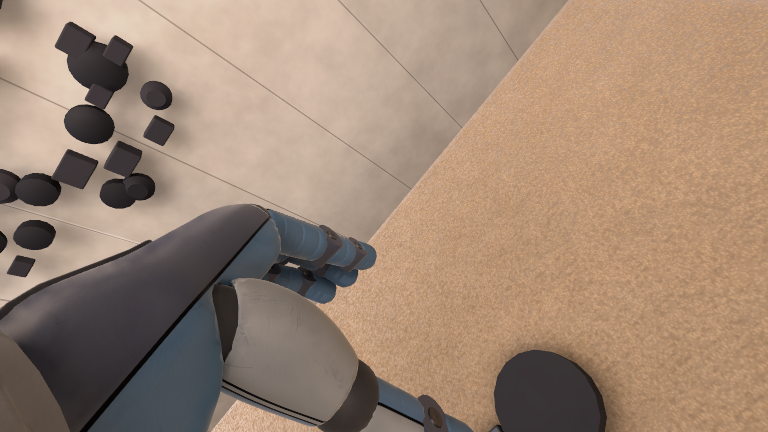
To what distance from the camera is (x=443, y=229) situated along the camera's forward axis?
1.415 feet

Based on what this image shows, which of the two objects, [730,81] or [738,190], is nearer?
[738,190]

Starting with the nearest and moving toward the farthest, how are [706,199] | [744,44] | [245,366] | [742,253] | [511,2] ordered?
1. [245,366]
2. [742,253]
3. [706,199]
4. [744,44]
5. [511,2]

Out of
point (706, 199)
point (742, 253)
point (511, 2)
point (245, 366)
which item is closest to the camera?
point (245, 366)

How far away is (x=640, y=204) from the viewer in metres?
0.30

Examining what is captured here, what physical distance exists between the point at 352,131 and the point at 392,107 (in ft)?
0.51

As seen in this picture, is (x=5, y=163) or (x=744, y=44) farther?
(x=5, y=163)

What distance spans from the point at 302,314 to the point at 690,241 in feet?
1.02

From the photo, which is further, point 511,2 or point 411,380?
point 511,2

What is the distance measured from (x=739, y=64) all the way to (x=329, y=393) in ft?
1.32

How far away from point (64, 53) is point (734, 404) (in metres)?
1.16

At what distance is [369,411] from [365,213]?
50.24 inches

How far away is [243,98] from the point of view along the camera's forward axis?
0.96 m

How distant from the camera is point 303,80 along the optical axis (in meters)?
1.00

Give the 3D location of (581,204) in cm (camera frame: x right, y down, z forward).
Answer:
(18.5, -1.1, 33.2)

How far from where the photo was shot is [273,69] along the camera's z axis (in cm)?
95.3

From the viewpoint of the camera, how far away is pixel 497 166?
413 millimetres

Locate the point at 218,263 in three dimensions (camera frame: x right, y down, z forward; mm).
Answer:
(-38, 11, 81)

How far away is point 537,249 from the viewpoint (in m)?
0.34

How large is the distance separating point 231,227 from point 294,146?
1050mm

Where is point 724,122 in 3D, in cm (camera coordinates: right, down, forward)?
(27.1, -7.4, 28.1)

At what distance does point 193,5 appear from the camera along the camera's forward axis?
81.1 cm

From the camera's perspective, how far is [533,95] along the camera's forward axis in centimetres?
41.7
